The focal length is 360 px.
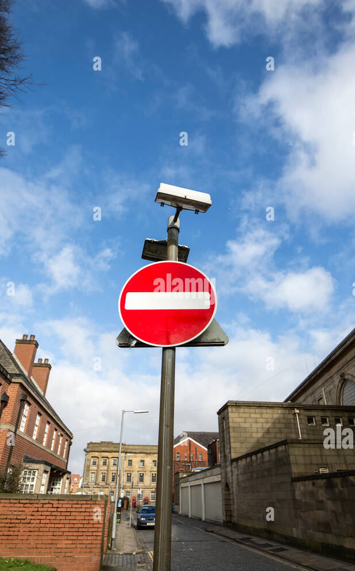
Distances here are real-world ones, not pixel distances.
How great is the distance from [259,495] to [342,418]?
8920 mm

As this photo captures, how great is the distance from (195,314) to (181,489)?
41186 mm

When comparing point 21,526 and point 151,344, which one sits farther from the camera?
point 21,526

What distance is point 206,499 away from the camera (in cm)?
2822

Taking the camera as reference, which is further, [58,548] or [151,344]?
[58,548]

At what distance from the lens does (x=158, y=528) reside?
1868 mm

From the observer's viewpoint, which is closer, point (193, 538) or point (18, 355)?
point (193, 538)

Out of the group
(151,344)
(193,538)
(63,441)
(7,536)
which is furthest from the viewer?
(63,441)

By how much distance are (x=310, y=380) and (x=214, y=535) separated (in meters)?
15.5

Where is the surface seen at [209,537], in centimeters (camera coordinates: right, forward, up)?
(163, 1726, -1285)

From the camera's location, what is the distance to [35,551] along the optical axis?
759 centimetres

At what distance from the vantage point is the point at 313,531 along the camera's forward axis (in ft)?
39.1

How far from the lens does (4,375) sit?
58.7ft

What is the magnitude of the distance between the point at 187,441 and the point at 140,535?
4161 centimetres

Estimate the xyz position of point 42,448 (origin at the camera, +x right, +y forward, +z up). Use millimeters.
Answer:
(-9303, 24114, -11257)

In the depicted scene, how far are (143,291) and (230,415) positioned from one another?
71.1 ft

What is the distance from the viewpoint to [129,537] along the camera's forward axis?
59.6ft

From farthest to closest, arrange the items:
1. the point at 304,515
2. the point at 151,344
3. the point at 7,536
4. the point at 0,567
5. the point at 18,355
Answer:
the point at 18,355 → the point at 304,515 → the point at 7,536 → the point at 0,567 → the point at 151,344

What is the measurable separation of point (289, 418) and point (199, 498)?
13395 millimetres

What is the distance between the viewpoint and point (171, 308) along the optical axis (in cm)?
254

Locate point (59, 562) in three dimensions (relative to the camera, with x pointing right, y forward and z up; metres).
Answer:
(-2.63, 7.57, -6.17)

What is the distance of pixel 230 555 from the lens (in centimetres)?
1194

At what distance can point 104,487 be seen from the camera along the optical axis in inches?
2306
